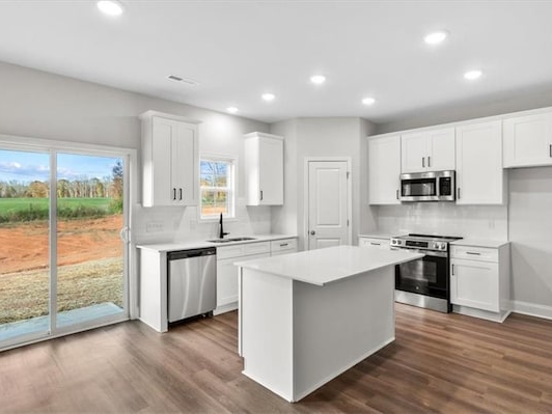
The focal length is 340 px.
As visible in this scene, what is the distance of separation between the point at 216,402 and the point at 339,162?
390 centimetres

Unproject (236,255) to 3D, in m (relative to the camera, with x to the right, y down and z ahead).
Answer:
(-0.53, 0.64, 4.53)

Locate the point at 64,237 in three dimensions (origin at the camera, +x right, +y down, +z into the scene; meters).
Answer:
(-2.32, 0.33, 3.79)

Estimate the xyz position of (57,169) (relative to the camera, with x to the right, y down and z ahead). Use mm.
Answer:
(-2351, -403, 3717)

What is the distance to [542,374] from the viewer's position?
2799 millimetres

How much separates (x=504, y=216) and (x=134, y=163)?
4.80 m

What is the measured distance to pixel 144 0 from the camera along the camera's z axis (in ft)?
7.67

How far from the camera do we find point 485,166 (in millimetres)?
4365

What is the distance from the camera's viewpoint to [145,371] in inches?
114

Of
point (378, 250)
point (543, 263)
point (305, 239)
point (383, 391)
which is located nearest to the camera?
point (383, 391)

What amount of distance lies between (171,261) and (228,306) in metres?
1.07

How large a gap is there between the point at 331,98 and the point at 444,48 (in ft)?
5.32

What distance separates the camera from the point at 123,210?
13.8ft

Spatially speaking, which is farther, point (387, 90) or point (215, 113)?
point (215, 113)

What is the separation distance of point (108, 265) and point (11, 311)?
0.99 m

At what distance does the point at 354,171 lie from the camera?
5.39 m

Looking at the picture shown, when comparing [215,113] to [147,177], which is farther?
[215,113]

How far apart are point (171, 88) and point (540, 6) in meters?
3.54

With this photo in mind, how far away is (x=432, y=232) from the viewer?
5123 millimetres

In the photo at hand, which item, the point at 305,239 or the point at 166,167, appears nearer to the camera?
the point at 166,167

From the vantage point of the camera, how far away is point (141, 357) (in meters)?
3.18

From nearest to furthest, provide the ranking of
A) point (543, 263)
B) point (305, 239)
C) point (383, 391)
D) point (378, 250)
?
point (383, 391)
point (378, 250)
point (543, 263)
point (305, 239)

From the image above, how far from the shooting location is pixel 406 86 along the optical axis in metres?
4.00
